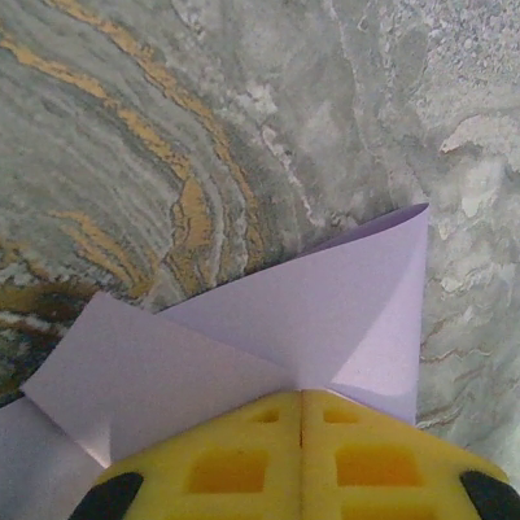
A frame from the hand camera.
<question>How far ahead along the tool axis is the paper seen at [331, 318] from the TCP? (Unit: cm)</question>
<answer>0.8</answer>
<question>The gripper should point straight at the paper seen at [331, 318]. How far must it move in each in-plane direction? (Unit: cm)</question>
<answer>0.6 right; 1.7 up</answer>
